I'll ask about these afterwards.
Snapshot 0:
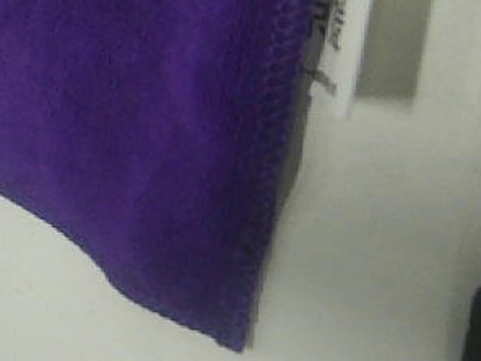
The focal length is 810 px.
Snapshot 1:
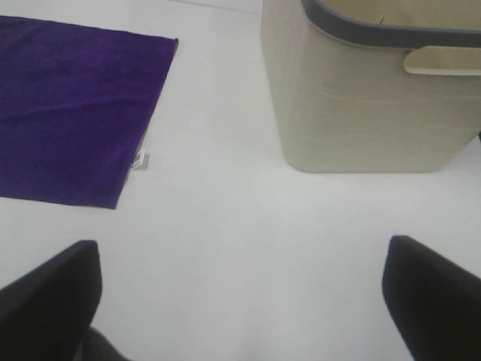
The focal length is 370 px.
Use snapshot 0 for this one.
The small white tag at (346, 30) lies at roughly 5.2 in from the camera.
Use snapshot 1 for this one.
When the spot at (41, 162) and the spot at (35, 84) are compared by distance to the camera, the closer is the spot at (41, 162).
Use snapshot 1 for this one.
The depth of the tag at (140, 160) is 17.3 in.
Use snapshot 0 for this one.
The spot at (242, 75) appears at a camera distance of 5.9 in.
